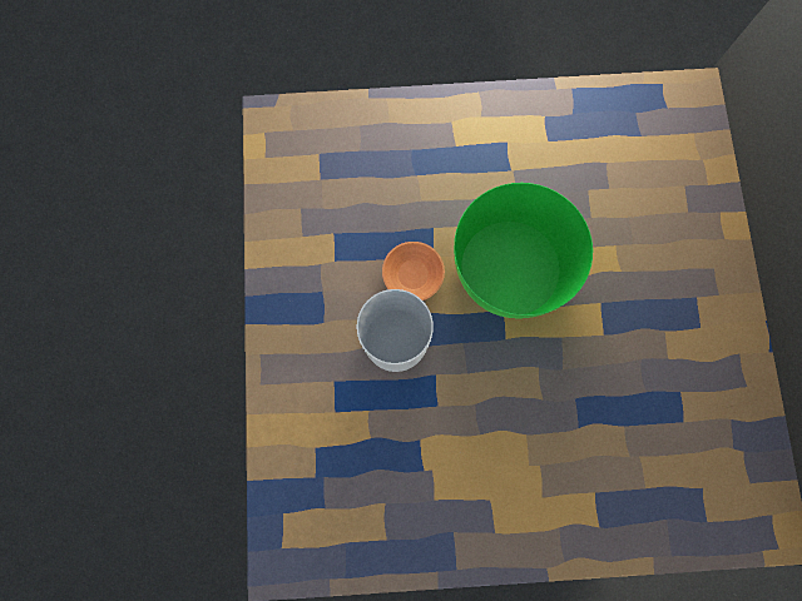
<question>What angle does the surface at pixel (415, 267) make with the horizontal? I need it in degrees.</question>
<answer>About 1°</answer>
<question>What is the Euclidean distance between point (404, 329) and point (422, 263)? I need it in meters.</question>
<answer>About 0.121 meters</answer>
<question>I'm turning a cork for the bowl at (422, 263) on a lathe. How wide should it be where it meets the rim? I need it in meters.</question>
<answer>About 0.100 meters</answer>
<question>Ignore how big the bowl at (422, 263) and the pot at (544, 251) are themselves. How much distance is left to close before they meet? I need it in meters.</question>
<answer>About 0.023 meters</answer>
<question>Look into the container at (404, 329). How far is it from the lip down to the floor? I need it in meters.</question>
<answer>About 0.135 meters</answer>
